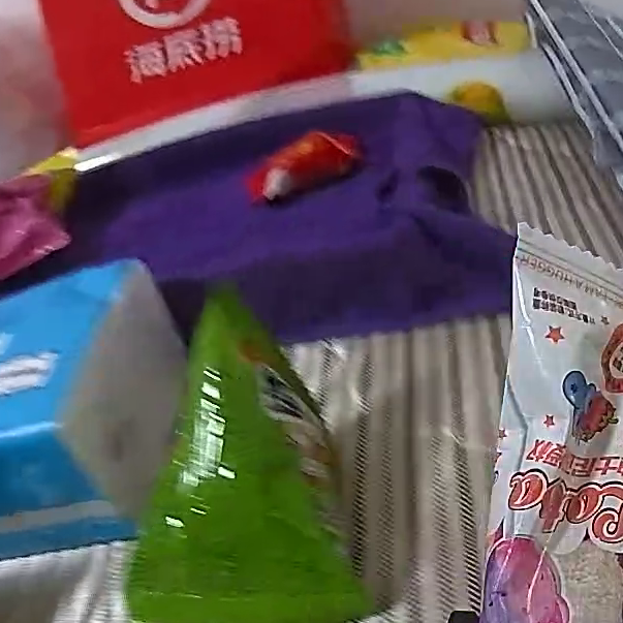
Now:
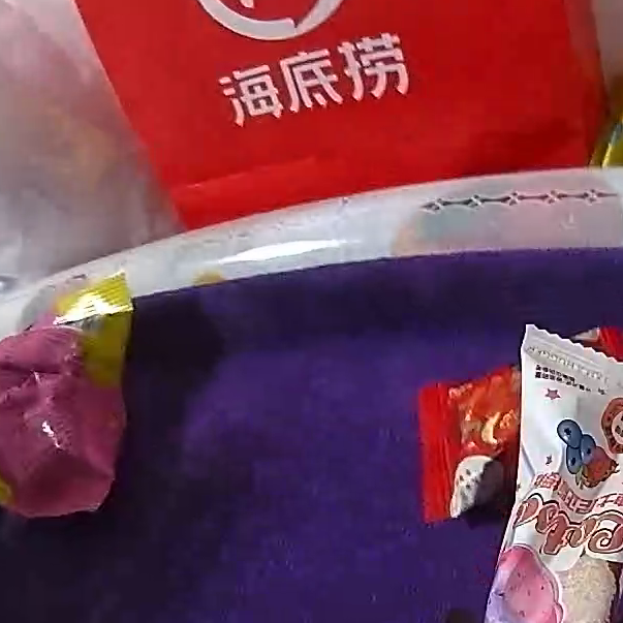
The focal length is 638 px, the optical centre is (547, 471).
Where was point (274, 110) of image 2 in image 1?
[159, 70]
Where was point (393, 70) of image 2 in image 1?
[232, 40]
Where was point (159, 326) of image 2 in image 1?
[86, 191]
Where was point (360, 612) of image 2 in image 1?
[221, 248]
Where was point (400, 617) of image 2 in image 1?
[242, 243]
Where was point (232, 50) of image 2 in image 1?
[137, 33]
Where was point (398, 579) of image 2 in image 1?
[241, 233]
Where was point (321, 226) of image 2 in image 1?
[191, 121]
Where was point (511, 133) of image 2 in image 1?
[296, 69]
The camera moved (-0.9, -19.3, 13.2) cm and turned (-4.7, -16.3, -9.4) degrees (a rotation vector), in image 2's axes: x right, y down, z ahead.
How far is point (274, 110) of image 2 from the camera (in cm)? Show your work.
Match in image 1: (159, 70)
Lens distortion: too large to triangulate
Depth ~ 22.8 cm
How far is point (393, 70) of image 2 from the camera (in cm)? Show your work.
Match in image 1: (232, 40)
Lens distortion: too large to triangulate
Depth ~ 20.9 cm
